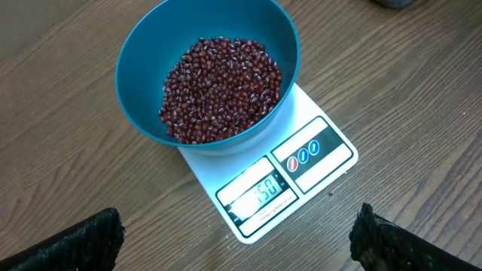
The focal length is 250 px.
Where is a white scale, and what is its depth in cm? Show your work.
Position in the image: (261, 180)
Opposite edges: (211, 198), (329, 119)
Span in pixels = sqrt((329 - 211)^2 + (198 - 119)^2) = 142 px
True span ≈ 15.1 cm
Depth = focal length * true span / span in pixels = 250 * 15.1 / 142 = 26.6 cm
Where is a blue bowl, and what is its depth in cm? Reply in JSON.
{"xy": [183, 19], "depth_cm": 26.0}
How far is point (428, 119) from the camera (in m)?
0.266
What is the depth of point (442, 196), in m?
0.239
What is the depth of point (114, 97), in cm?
34.5
